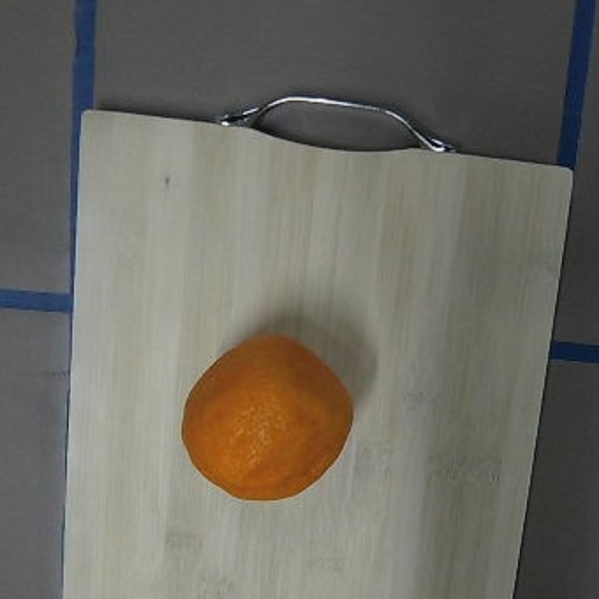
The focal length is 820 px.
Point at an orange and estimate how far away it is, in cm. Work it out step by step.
Position in the image: (266, 414)
Edge pixels: (207, 479), (323, 363)
Size in the image = √((323 − 207)² + (479 − 363)²) = 164 px
Physical size ≈ 7.5 cm
Depth = focal length × physical size / size in the image = 820 × 7.5 / 164 = 37.5 cm
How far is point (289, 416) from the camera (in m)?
0.360
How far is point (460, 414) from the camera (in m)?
0.435
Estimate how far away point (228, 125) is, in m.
0.403
